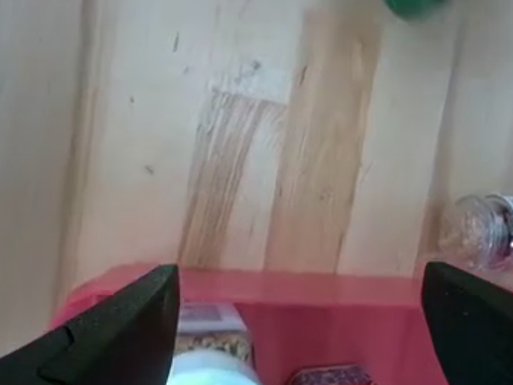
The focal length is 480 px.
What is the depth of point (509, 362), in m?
0.07
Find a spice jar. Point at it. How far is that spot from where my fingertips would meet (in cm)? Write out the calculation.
Where the fingertips would meet: at (303, 282), depth ≈ 11.0 cm
Spice jar: at (509, 233), depth ≈ 23.3 cm
Forward = object depth - fingertip depth = 23.3 - 11.0 = 12.3 cm
Right of the fingertips ≈ 11.3 cm
Down from the fingertips ≈ -0.2 cm
Straight-line distance = sqrt(forward^2 + right^2 + down^2) = sqrt(12.3^2 + 11.3^2 + (-0.2)^2) = 16.7 cm
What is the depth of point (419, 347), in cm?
27.3
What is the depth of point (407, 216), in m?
0.26
